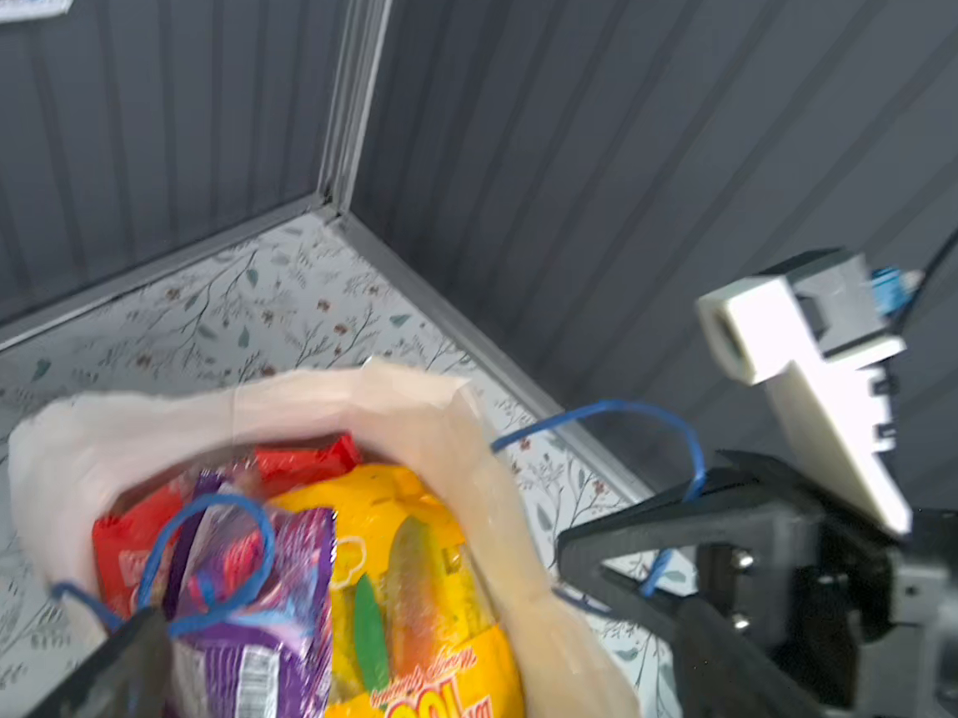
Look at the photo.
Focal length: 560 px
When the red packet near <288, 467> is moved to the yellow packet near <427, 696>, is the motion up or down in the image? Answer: Down
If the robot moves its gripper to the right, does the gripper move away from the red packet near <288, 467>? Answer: Yes
